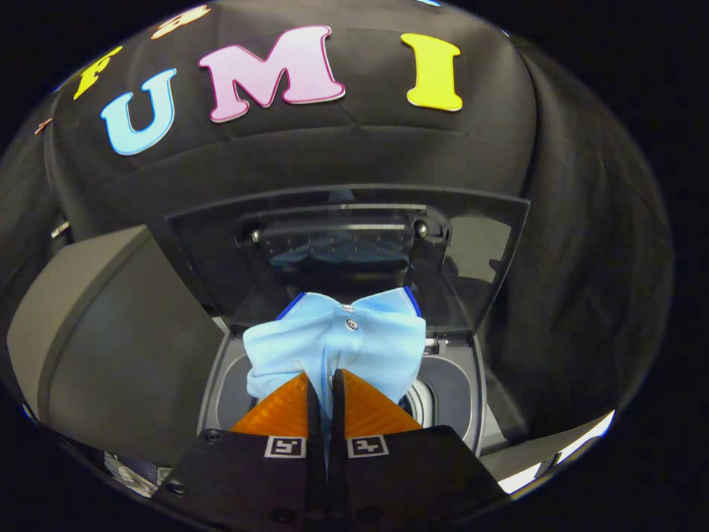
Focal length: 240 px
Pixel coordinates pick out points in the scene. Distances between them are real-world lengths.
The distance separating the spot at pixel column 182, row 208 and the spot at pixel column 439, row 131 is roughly 85 cm.
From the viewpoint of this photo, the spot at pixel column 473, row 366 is 29 cm away.
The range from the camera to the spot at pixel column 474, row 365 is 29 cm.
